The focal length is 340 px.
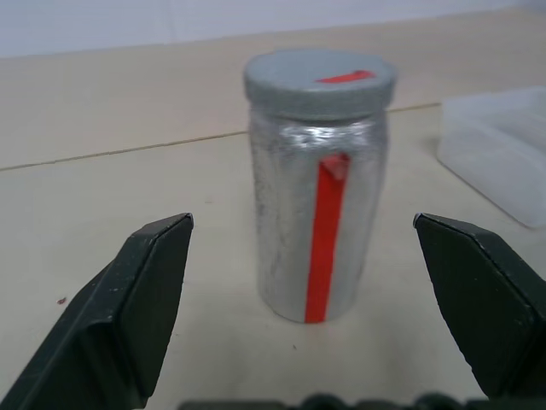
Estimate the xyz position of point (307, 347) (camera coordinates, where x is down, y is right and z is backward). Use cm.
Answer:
(5.9, 1.4, -14.0)

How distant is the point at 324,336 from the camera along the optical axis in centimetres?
14.4

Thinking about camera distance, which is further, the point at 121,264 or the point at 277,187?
the point at 277,187

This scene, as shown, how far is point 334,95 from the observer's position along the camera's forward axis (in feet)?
0.32

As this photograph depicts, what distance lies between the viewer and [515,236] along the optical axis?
0.19 meters

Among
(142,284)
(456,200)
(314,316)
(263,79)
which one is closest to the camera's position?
(142,284)

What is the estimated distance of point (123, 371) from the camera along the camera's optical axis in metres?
0.06

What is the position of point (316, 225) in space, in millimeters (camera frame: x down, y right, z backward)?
(7, 16, -123)

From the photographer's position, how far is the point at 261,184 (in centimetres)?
12.8

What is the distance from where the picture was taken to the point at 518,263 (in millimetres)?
70

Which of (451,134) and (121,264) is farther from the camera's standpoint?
(451,134)

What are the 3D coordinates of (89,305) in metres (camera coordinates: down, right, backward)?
(0.018, -0.034, -0.061)

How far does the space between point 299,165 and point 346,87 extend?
28 millimetres

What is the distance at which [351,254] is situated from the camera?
138mm

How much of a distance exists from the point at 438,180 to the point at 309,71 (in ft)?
0.56

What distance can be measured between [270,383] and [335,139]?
3.71 inches

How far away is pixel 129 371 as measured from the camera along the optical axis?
0.210 feet

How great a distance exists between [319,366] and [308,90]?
0.10 m

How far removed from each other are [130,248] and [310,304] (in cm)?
9.2

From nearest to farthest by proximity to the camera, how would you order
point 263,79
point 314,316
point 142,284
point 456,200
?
1. point 142,284
2. point 263,79
3. point 314,316
4. point 456,200

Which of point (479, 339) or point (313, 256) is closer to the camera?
point (479, 339)

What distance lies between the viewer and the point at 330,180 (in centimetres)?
11.3

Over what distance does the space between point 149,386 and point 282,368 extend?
0.246ft
